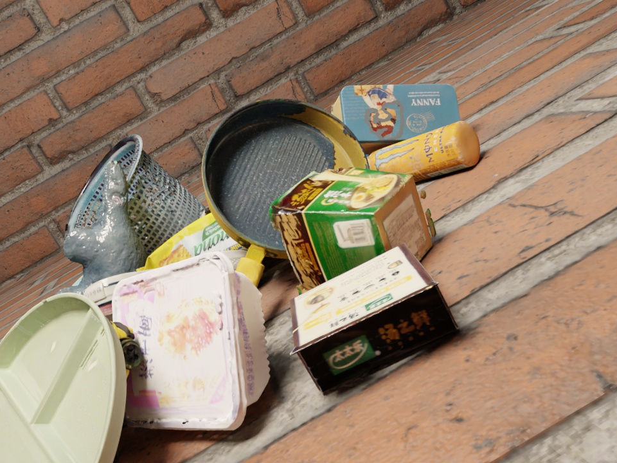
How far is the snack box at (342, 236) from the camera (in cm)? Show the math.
Opposite edges: (280, 236), (422, 197)
Physical size: about 14.3 cm
Size in the image = sqrt((422 - 280)^2 + (236 - 197)^2) = 147 px
Focal length: about 590 px
Depth = focal length * physical size / size in the image = 590 * 14.3 / 147 = 57.4 cm
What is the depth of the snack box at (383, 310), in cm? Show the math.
Opposite edges: (292, 352), (435, 281)
Physical size: about 12.5 cm
Size in the image = sqrt((435 - 292)^2 + (352 - 281)^2) = 160 px
Depth = focal length * physical size / size in the image = 590 * 12.5 / 160 = 46.1 cm
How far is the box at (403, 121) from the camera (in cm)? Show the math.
Opposite edges: (332, 113), (459, 111)
Physical size: about 18.1 cm
Size in the image = sqrt((459 - 332)^2 + (113 - 111)^2) = 127 px
Depth = focal length * physical size / size in the image = 590 * 18.1 / 127 = 84.1 cm
